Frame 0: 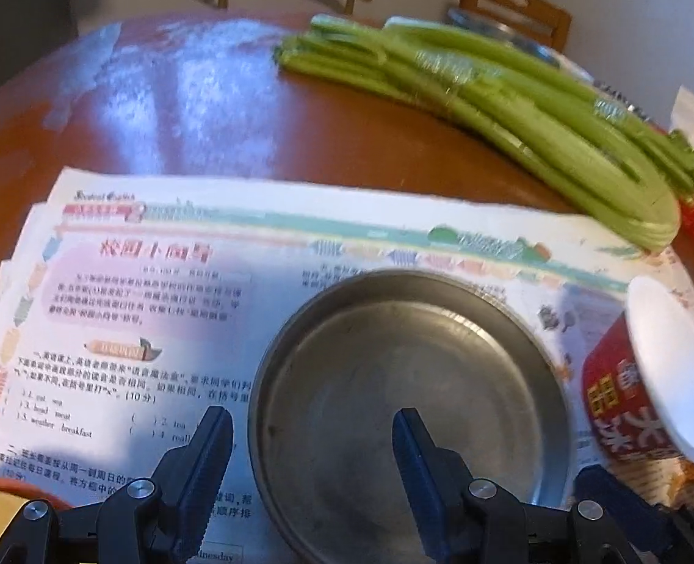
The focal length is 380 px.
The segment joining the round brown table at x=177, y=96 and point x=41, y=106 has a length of 143 mm.
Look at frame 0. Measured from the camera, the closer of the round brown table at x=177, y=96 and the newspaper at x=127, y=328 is the newspaper.
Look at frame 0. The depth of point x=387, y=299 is 167 mm.
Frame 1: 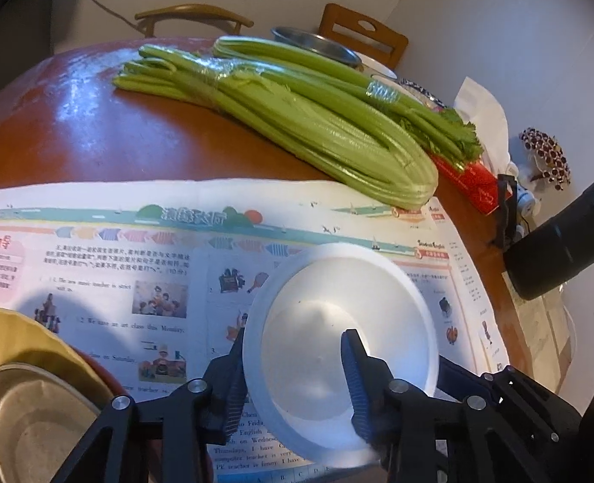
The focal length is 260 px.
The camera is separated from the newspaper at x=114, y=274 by 136 mm.
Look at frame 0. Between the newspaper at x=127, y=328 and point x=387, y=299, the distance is 115 mm.
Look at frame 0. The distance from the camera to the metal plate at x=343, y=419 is 141 mm.
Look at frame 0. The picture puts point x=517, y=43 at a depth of 425 mm.
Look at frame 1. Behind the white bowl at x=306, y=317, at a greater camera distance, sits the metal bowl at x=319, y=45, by 237 mm.
